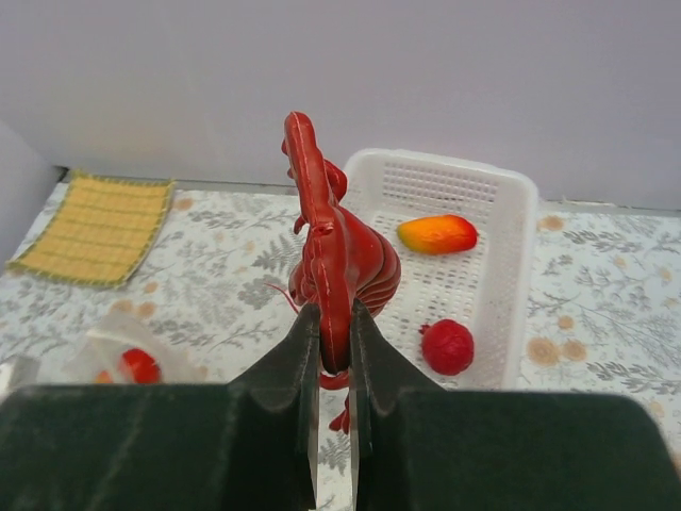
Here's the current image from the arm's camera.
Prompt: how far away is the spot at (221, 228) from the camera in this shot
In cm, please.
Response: roughly 70 cm

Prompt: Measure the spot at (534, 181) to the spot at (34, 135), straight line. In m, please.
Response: roughly 0.87 m

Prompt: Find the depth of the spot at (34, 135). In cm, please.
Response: roughly 75 cm

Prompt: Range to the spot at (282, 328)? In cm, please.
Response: roughly 60 cm

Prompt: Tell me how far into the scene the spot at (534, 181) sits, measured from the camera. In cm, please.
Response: roughly 64 cm

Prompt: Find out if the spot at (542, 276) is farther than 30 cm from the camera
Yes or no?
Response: yes

